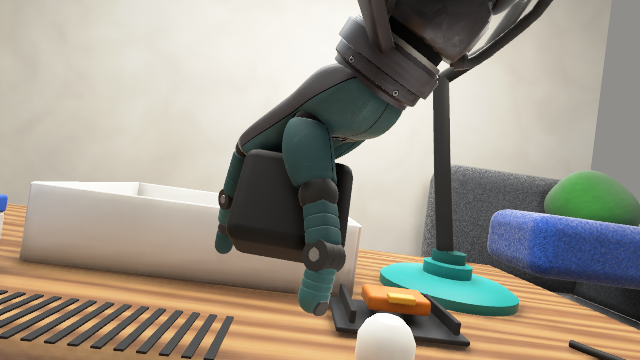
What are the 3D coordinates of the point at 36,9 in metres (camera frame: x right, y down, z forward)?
(-1.574, -0.947, 1.923)

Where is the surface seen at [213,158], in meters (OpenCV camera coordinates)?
(-0.607, -0.123, 1.973)

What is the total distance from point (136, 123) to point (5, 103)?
0.71 m

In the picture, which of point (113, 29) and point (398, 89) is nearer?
point (398, 89)

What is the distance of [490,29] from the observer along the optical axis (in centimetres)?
207.8

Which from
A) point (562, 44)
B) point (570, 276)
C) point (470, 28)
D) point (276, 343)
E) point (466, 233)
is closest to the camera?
point (470, 28)

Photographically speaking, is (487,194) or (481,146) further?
(481,146)

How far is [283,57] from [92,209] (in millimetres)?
1634

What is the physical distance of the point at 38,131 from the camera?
6.289ft

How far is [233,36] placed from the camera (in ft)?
6.52

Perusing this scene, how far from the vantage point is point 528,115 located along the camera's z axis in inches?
82.18

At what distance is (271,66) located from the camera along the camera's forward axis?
199.8 cm

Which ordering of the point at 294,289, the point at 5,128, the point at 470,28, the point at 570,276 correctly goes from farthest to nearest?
the point at 5,128 → the point at 570,276 → the point at 294,289 → the point at 470,28

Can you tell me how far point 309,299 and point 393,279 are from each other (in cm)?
56.5

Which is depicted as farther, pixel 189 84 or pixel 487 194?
pixel 189 84

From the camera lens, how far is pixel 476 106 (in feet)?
6.79

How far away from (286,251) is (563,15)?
264.0 centimetres

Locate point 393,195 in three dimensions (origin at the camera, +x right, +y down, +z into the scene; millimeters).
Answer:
(432, 91, 2033)

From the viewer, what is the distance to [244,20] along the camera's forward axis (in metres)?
1.99

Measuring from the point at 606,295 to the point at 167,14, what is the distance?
2654 mm

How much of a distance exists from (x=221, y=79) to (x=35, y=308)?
1816 millimetres

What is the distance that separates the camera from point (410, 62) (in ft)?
0.59

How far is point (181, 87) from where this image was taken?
196.6 centimetres
